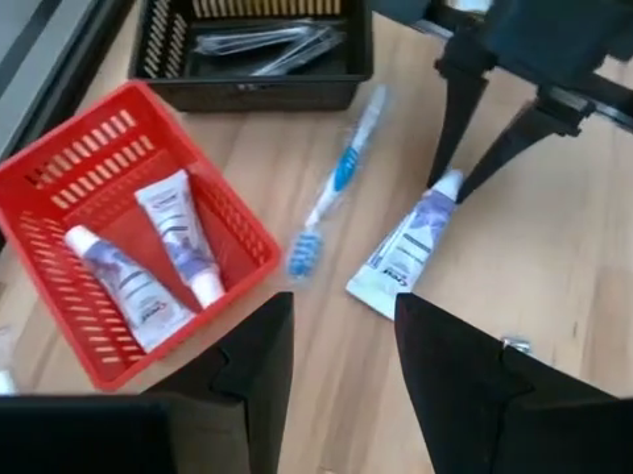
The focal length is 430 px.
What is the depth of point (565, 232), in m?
0.275
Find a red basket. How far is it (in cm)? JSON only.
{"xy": [135, 229], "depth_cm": 28.8}
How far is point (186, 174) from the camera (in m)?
0.286
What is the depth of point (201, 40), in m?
0.327
